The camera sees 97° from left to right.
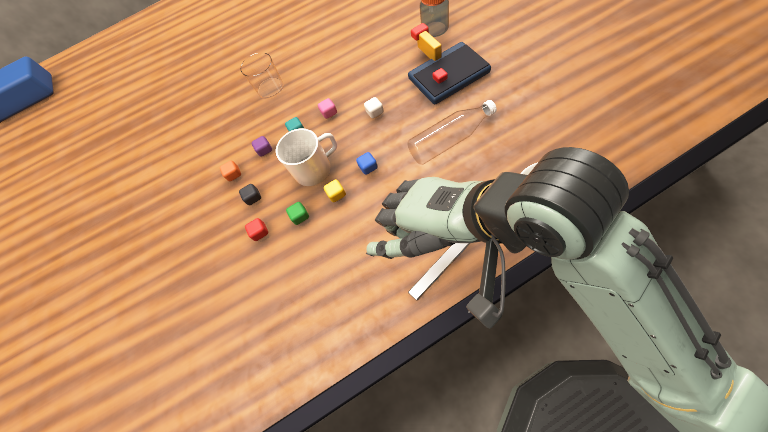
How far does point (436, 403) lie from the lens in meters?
1.30

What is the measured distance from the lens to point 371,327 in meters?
0.68

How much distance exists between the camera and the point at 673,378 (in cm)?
30.0

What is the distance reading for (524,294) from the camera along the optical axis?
141.1 cm

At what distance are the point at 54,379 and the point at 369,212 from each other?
768mm

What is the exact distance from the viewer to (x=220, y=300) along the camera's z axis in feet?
2.48

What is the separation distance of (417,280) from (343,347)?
0.638 ft

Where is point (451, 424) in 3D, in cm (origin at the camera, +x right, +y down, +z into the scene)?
(24.7, 76.4, 126.2)

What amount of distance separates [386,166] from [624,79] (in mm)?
604

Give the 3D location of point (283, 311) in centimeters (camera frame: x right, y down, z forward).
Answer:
(-21.0, 20.0, 72.0)

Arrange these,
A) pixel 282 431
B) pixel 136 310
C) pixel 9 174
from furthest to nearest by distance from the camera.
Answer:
pixel 9 174, pixel 136 310, pixel 282 431

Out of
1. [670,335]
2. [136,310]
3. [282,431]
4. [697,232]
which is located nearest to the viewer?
[670,335]

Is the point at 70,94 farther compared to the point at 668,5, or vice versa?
the point at 70,94

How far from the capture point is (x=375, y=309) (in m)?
0.69

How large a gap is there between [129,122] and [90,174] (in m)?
0.19

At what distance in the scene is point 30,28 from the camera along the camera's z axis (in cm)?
166.9

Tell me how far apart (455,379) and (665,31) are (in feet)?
4.13

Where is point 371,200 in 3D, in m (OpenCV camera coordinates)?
(-0.029, -0.036, 0.798)

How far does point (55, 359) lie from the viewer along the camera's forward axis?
2.501ft

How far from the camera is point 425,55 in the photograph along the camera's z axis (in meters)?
0.97

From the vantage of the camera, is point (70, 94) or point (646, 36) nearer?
point (646, 36)

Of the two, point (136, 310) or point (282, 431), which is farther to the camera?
point (136, 310)

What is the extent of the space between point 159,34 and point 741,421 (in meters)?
1.69
